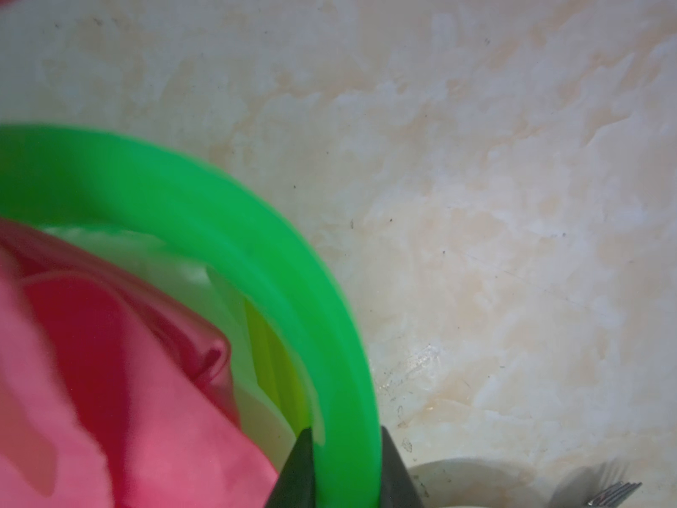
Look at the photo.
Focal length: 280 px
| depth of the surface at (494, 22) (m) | 0.150 |
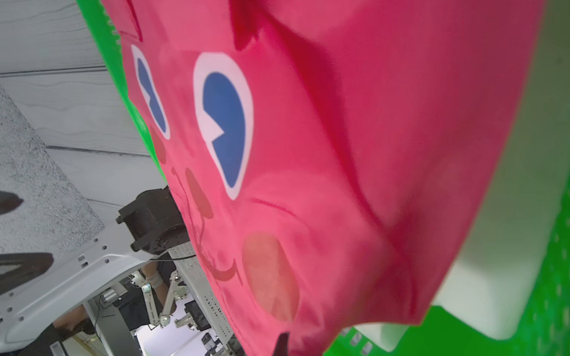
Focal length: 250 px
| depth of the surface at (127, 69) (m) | 0.190 |
